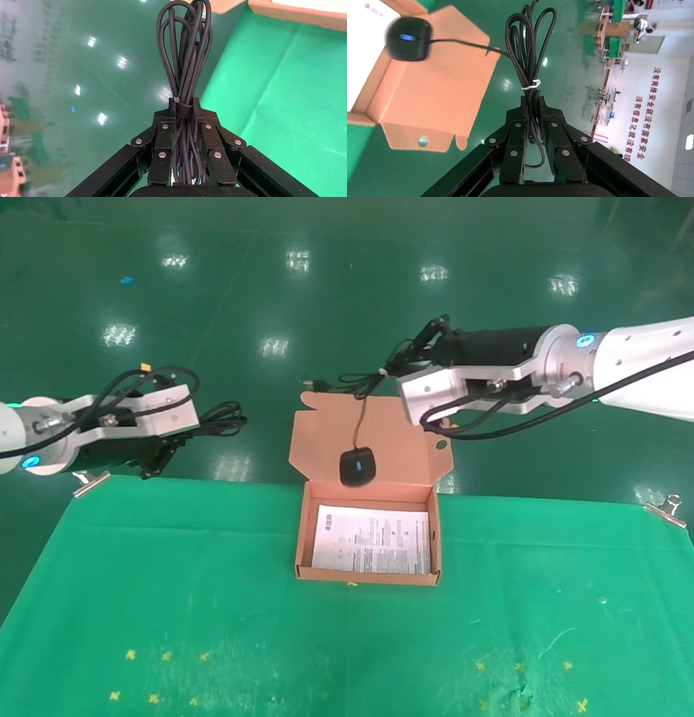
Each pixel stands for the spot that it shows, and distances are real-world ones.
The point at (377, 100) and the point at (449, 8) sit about 24.3 cm from each other.
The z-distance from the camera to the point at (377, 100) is 35.1 cm.
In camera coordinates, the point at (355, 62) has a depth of 32.5 cm.
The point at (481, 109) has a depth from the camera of 56.2 cm.
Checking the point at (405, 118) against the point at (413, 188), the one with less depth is the point at (405, 118).
